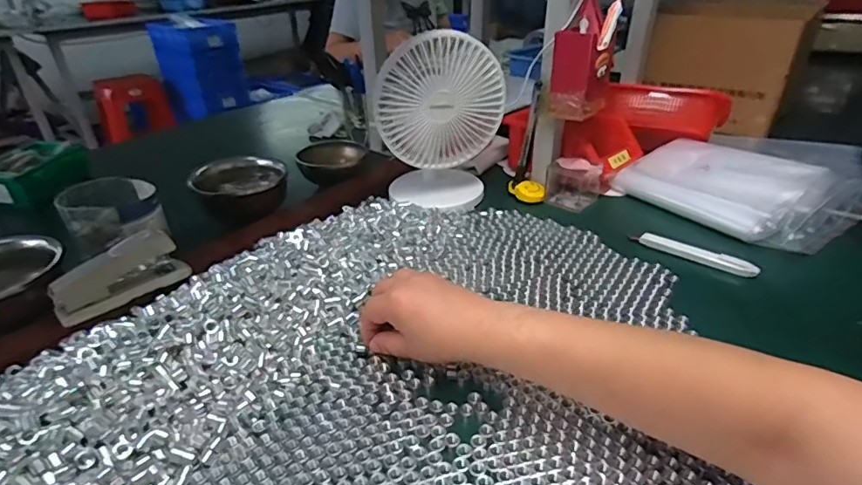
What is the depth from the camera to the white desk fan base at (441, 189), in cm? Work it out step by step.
Edges: (387, 189), (484, 189)
Actual span across the view ≈ 13.8 cm
Span in pixels = 484 - 387 = 97 px
Focal length ≈ 510 px
Distance = focal length × actual span / span in pixels = 510 × 13.8 / 97 = 72.6 cm
